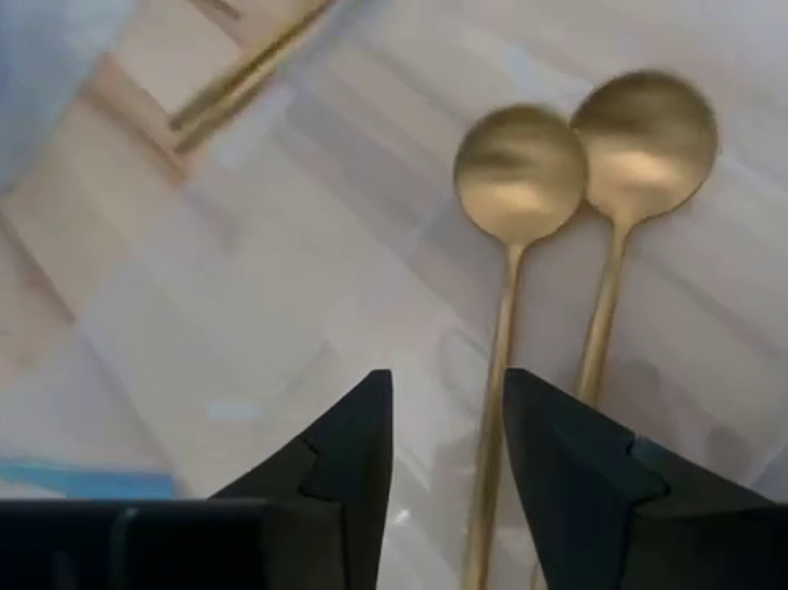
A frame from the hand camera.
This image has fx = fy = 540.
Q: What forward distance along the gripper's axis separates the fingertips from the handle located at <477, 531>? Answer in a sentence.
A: For the fingertips to be even with the handle located at <477, 531>, the arm must advance 0.027 m.
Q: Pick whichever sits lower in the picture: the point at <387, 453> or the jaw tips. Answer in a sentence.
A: In the picture, the point at <387, 453> appears lower than the jaw tips.
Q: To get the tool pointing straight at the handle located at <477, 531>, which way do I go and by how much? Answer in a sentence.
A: Aligning the claw with the handle located at <477, 531> in the end effector's frame takes 0.010 m right and 0.064 m down.
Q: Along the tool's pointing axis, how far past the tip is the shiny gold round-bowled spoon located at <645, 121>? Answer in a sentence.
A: The approach depth from the fingertips to the shiny gold round-bowled spoon located at <645, 121> is about 0.053 m.
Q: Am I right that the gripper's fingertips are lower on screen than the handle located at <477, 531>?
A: No.
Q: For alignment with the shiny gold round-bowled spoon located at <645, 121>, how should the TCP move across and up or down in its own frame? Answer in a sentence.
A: The in-plane displacement from the gripper axis to the shiny gold round-bowled spoon located at <645, 121> amounts to 0.053 m right and 0.050 m up.
